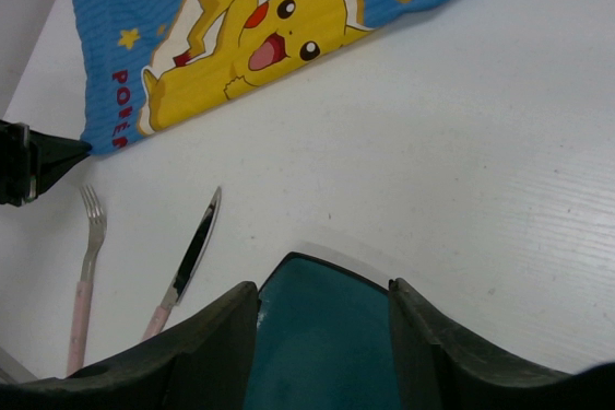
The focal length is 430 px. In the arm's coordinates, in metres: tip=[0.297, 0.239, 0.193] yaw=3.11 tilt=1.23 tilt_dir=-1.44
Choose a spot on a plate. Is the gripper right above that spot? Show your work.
Plate: at (319, 406)
Spot straight below the gripper: (431, 332)
Offset right in the picture ≈ -0.077 m
Offset up in the picture ≈ -0.047 m
Picture right, in the arm's axes = (cos(yaw), sin(yaw)) = (cos(3.11), sin(3.11)) = (-1.000, 0.032)
Picture up, in the arm's axes = (-sin(yaw), cos(yaw)) = (-0.032, -1.000)
Move = offset right * picture right + offset up * picture up = -0.077 * (-1.000, 0.032) + (-0.047) * (-0.032, -1.000) = (0.079, 0.045) m
Target = tip + move = (0.297, 0.239) + (0.079, 0.045) = (0.376, 0.284) m
Length of the move = sqrt(0.079^2 + 0.045^2) = 0.091 m
Lined up (within 0.02 m)? 0.091 >= 0.02, so no
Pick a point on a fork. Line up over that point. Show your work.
Fork: at (86, 285)
Spot straight below the gripper: (431, 332)
Offset right in the picture ≈ -0.341 m
Offset up in the picture ≈ 0.060 m
Picture right, in the arm's axes = (cos(yaw), sin(yaw)) = (cos(3.11), sin(3.11)) = (-1.000, 0.032)
Picture up, in the arm's axes = (-sin(yaw), cos(yaw)) = (-0.032, -1.000)
Move = offset right * picture right + offset up * picture up = -0.341 * (-1.000, 0.032) + 0.060 * (-0.032, -1.000) = (0.339, -0.071) m
Target = tip + move = (0.297, 0.239) + (0.339, -0.071) = (0.636, 0.168) m
Length of the move = sqrt(0.339^2 + (-0.071)^2) = 0.346 m
Already lined up (within 0.02 m)? 0.346 >= 0.02, so no
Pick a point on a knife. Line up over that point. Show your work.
Knife: at (188, 258)
Spot straight below the gripper: (431, 332)
Offset right in the picture ≈ -0.214 m
Offset up in the picture ≈ 0.075 m
Picture right, in the arm's axes = (cos(yaw), sin(yaw)) = (cos(3.11), sin(3.11)) = (-1.000, 0.032)
Picture up, in the arm's axes = (-sin(yaw), cos(yaw)) = (-0.032, -1.000)
Move = offset right * picture right + offset up * picture up = -0.214 * (-1.000, 0.032) + 0.075 * (-0.032, -1.000) = (0.212, -0.082) m
Target = tip + move = (0.297, 0.239) + (0.212, -0.082) = (0.509, 0.157) m
Length of the move = sqrt(0.212^2 + (-0.082)^2) = 0.227 m
Already lined up (within 0.02 m)? 0.227 >= 0.02, so no
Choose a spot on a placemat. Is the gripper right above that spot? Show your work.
Placemat: at (259, 34)
Spot straight below the gripper: (431, 332)
Offset right in the picture ≈ -0.130 m
Offset up in the picture ≈ 0.274 m
Picture right, in the arm's axes = (cos(yaw), sin(yaw)) = (cos(3.11), sin(3.11)) = (-1.000, 0.032)
Picture up, in the arm's axes = (-sin(yaw), cos(yaw)) = (-0.032, -1.000)
Move = offset right * picture right + offset up * picture up = -0.130 * (-1.000, 0.032) + 0.274 * (-0.032, -1.000) = (0.121, -0.278) m
Target = tip + move = (0.297, 0.239) + (0.121, -0.278) = (0.418, -0.039) m
Length of the move = sqrt(0.121^2 + (-0.278)^2) = 0.303 m
Lined up (within 0.02 m)? 0.303 >= 0.02, so no
